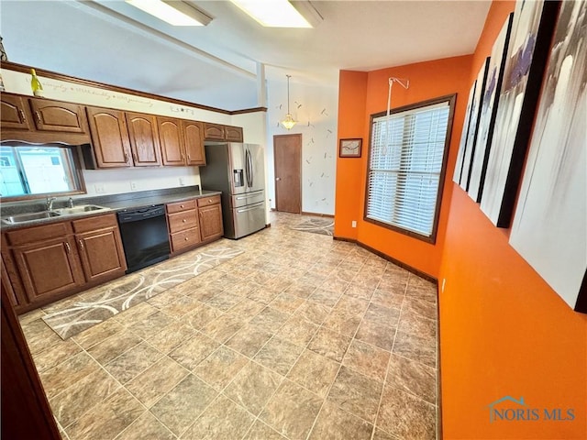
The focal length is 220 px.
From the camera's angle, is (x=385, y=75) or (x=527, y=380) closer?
(x=527, y=380)

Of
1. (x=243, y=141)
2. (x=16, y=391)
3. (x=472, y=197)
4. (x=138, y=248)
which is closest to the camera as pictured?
(x=16, y=391)

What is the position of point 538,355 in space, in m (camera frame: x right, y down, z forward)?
(0.53, 0.29, 0.49)

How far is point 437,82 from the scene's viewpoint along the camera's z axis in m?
2.54

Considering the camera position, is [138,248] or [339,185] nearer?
[138,248]

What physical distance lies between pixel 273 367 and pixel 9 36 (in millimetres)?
5057

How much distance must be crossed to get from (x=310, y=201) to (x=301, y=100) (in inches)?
99.7

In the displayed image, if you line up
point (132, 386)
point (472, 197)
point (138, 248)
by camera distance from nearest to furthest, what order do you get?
point (472, 197) < point (132, 386) < point (138, 248)

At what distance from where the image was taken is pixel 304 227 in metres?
5.11

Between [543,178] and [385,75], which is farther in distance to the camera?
[385,75]

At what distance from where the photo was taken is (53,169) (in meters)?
2.71

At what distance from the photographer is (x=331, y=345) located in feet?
6.15

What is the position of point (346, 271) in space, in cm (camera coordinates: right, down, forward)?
(73, 71, 309)

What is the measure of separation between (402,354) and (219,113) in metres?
4.95

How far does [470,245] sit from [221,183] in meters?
3.81

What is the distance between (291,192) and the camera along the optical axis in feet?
20.8

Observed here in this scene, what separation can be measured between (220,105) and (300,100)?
2.51 metres

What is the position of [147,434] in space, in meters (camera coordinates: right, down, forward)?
(-0.83, 1.22, 1.28)

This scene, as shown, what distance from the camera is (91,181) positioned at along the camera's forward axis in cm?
299

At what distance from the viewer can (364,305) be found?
2.38m

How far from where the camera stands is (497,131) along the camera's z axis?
2.81ft

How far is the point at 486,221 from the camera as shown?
1.02 metres

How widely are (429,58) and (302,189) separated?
3939 millimetres
